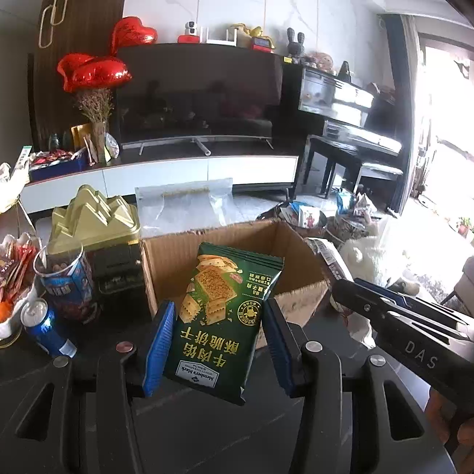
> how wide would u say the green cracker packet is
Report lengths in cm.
4.4 cm.
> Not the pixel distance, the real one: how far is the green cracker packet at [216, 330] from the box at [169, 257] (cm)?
24.7 cm.
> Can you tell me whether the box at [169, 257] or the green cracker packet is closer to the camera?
The green cracker packet.
